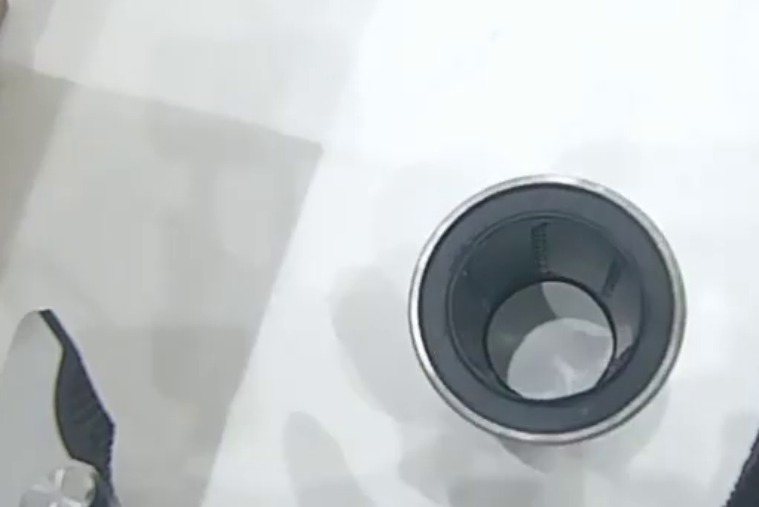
(1) What is the depth value of the metal flanged bearing at <532, 254>? Spell it out.
Solution: Fifteen centimetres
(2) Any idea how wide the metal flanged bearing at <532, 254> is? Spell it out.
Solution: Five centimetres
